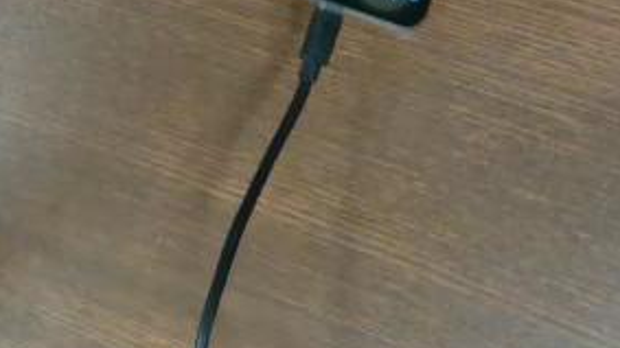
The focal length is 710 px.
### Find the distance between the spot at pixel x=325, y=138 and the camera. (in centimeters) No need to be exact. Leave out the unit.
28

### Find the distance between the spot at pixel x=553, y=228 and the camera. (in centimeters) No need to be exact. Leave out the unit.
27

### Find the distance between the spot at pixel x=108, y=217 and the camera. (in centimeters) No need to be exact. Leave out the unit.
29

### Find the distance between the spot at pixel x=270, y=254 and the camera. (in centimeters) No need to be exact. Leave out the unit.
28

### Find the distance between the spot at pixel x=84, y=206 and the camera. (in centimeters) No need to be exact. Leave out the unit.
29

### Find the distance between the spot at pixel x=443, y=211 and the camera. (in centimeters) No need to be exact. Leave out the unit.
27

